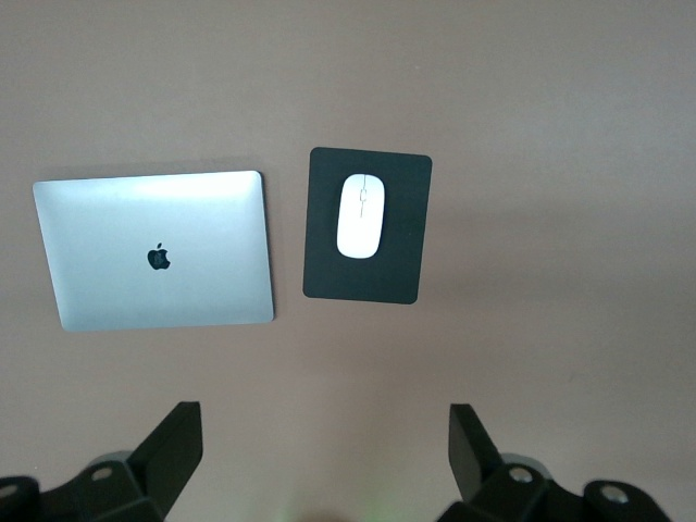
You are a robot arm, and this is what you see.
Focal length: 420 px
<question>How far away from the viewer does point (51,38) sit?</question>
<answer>The range from the camera to point (51,38) is 52.6 centimetres.</answer>
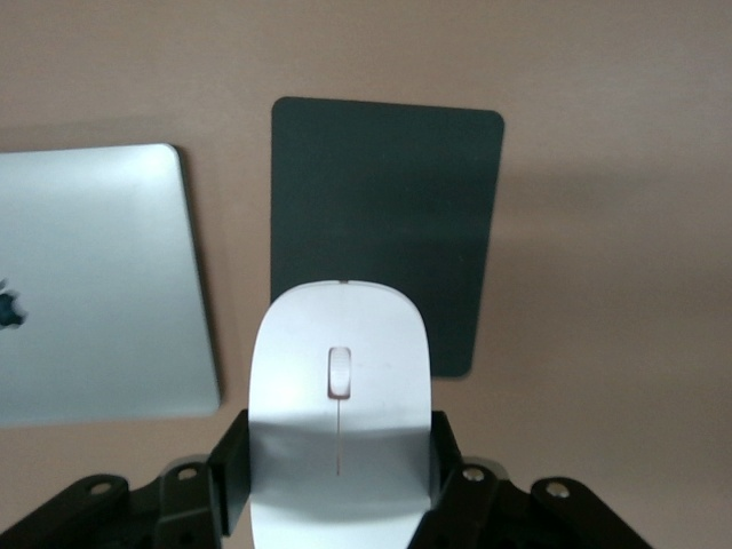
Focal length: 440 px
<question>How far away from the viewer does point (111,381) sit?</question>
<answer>The range from the camera to point (111,381) is 35.4 centimetres.</answer>
